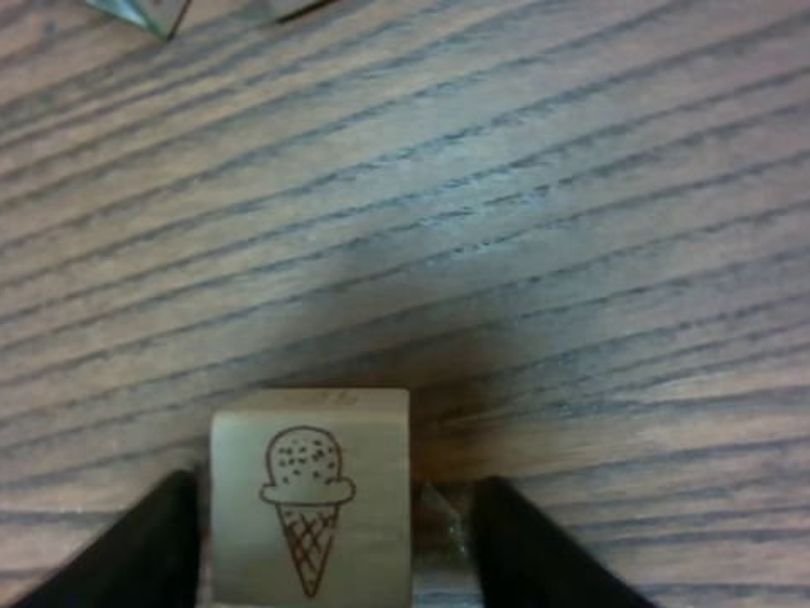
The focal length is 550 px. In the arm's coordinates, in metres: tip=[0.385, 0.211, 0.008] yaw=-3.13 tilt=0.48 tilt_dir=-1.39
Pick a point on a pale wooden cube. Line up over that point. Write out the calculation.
Pale wooden cube: pixel (309, 445)
Where the gripper would land: (349, 502)
Offset right in the picture: about -0.004 m
Offset up in the picture: about 0.013 m
Picture right, in the arm's axes = (cos(yaw), sin(yaw)) = (cos(-3.13), sin(-3.13)) = (-1.000, -0.012)
Picture up, in the arm's axes = (-sin(yaw), cos(yaw)) = (0.012, -1.000)
Move = offset right * picture right + offset up * picture up = -0.004 * (-1.000, -0.012) + 0.013 * (0.012, -1.000) = (0.004, -0.013) m
Goal = tip + move = (0.385, 0.211) + (0.004, -0.013) = (0.389, 0.198) m
Length of the move = sqrt(0.004^2 + (-0.013)^2) = 0.014 m
Lined up before the move (within 0.02 m)? 0.014 < 0.02, so yes
